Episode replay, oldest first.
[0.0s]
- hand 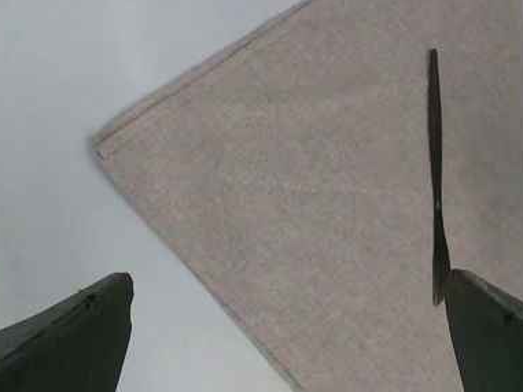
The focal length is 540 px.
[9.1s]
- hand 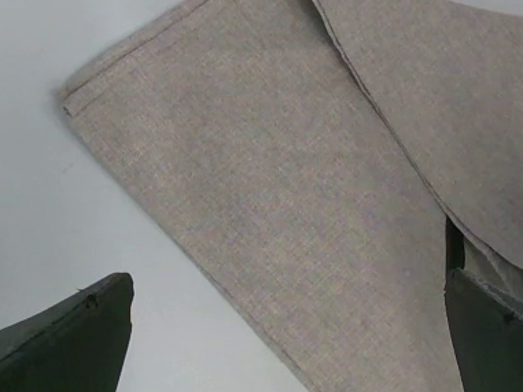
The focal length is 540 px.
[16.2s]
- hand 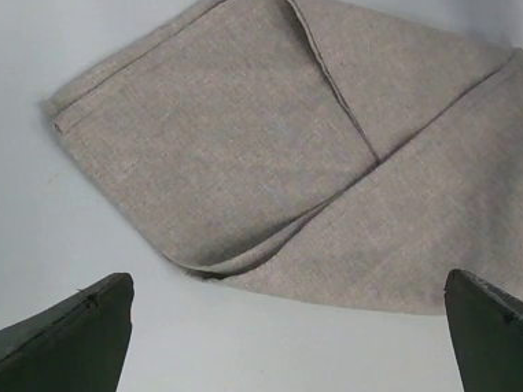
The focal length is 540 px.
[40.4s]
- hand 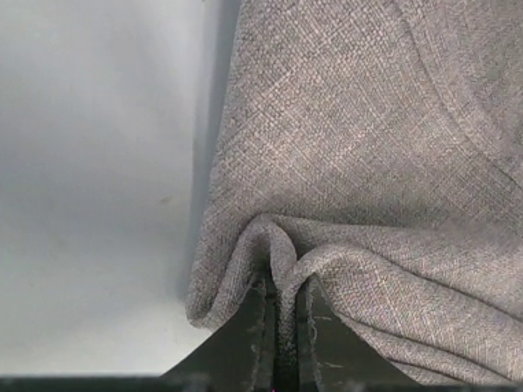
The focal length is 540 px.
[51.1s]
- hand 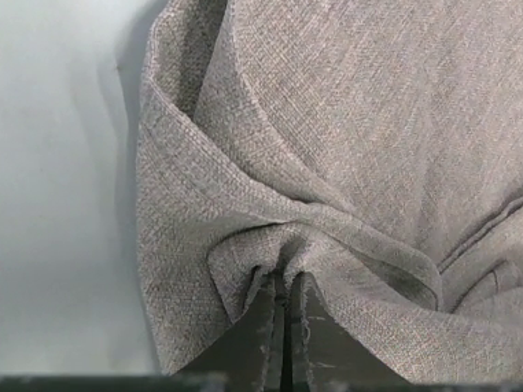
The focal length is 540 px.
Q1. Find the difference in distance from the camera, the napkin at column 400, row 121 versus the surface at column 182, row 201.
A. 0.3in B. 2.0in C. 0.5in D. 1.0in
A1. B

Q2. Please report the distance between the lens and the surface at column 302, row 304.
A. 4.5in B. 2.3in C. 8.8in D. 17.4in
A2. A

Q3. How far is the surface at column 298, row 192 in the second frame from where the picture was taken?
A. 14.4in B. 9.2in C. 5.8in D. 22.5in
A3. A

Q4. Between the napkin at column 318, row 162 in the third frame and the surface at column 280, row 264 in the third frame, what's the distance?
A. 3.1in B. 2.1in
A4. A

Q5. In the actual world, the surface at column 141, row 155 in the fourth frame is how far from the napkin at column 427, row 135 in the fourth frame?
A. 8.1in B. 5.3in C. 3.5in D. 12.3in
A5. C

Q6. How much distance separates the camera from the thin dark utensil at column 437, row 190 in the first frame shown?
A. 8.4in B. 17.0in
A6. B

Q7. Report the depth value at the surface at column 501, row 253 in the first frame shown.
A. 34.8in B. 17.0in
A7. B

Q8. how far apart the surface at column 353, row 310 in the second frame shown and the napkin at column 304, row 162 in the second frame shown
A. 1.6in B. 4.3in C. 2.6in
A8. B

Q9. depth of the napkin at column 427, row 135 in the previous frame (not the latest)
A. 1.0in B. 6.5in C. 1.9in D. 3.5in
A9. B

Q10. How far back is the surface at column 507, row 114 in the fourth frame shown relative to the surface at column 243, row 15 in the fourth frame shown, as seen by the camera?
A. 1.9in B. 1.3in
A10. A

